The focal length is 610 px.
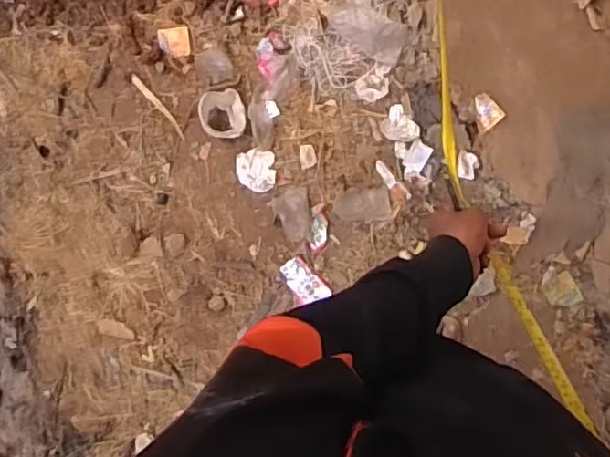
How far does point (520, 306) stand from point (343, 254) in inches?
34.72

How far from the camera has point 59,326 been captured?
1.731 metres

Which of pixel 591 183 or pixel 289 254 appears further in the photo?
pixel 289 254

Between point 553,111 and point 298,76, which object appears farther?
point 298,76

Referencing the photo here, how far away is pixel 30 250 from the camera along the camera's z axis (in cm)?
174.9

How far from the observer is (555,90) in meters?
1.379

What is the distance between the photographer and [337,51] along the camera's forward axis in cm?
158.9

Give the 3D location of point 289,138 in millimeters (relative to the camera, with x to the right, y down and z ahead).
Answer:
(-37, -240, 1613)

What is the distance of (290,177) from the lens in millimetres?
1611

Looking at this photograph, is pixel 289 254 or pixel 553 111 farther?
pixel 289 254

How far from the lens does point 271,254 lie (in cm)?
162.5

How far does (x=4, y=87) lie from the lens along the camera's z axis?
180.3 centimetres

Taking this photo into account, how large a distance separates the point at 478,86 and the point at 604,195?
400 millimetres

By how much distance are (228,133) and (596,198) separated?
3.106 ft

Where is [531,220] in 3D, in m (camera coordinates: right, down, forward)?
(0.553, -0.020, 1.440)

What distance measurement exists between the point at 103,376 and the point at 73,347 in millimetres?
112

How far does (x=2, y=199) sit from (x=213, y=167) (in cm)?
61.1

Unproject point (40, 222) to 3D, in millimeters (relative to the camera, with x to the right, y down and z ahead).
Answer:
(-720, -20, 1751)

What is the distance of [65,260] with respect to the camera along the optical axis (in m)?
1.735

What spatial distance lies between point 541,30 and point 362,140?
514 mm

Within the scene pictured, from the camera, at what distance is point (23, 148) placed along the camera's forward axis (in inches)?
69.85
